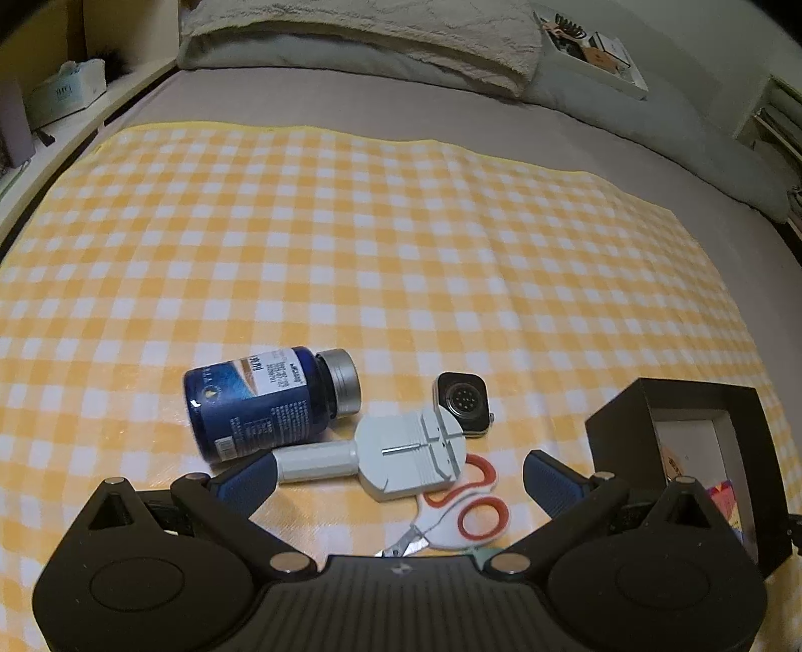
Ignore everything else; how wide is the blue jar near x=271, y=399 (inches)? Measured across, the blue jar near x=271, y=399 comes to 1.9 inches.
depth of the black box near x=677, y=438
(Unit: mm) The black box near x=677, y=438 is at a depth of 276 millimeters.
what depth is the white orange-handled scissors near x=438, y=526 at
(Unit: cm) In this image, the depth of the white orange-handled scissors near x=438, y=526 is roughly 20.3 centimeters.
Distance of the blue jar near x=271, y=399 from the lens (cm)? The camera is separated from the blue jar near x=271, y=399 by 17.5 centimeters.
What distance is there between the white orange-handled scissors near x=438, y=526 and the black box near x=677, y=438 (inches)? The white orange-handled scissors near x=438, y=526 and the black box near x=677, y=438 sit about 10.0 inches from each other.
